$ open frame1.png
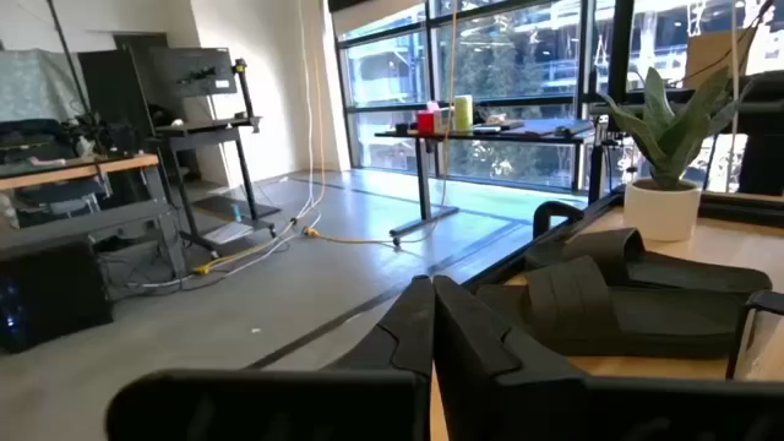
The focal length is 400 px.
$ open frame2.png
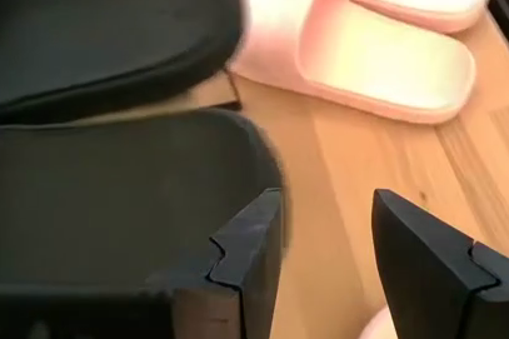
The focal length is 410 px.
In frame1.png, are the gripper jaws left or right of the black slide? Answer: Left.
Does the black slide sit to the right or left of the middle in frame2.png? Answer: Left.
